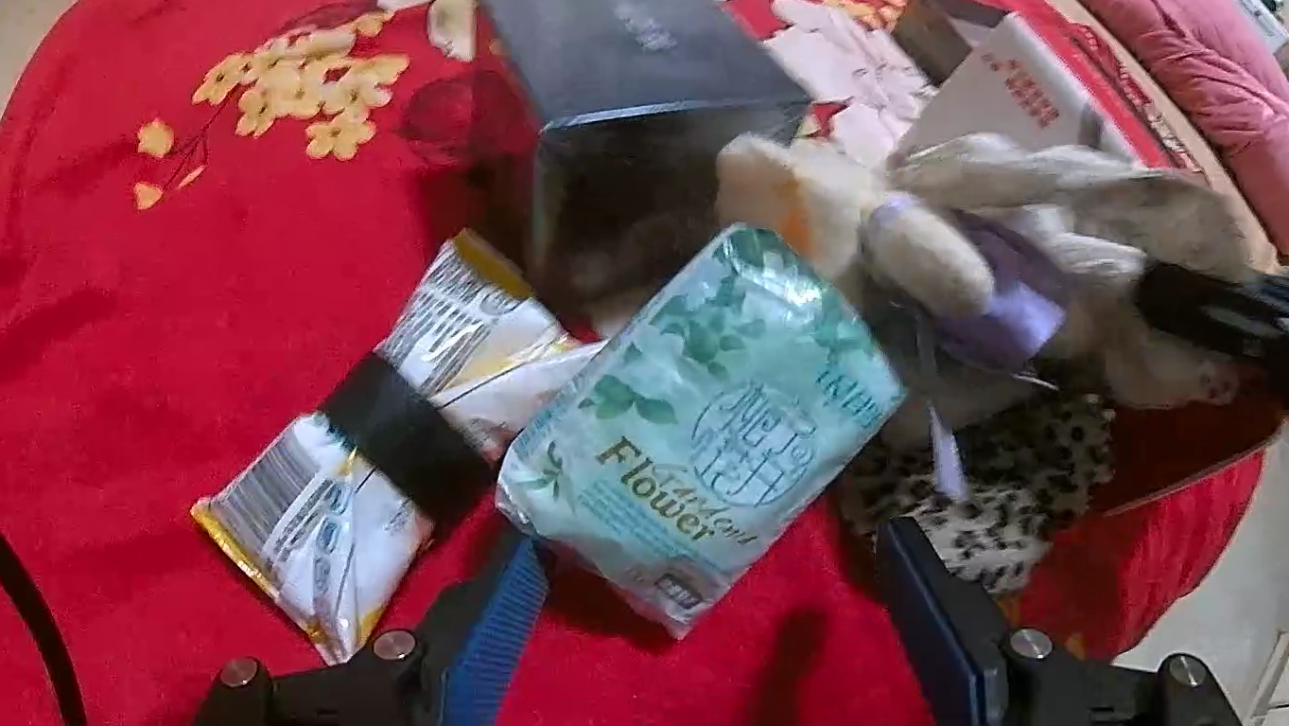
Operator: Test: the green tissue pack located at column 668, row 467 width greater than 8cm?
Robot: Nope.
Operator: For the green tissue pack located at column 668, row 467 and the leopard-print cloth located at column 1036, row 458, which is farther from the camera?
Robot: The leopard-print cloth is more distant.
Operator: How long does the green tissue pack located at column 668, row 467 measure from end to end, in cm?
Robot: I make the green tissue pack located at column 668, row 467 about 7.4cm.
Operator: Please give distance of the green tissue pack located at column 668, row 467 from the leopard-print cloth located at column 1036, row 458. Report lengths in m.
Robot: I get 0.111m.
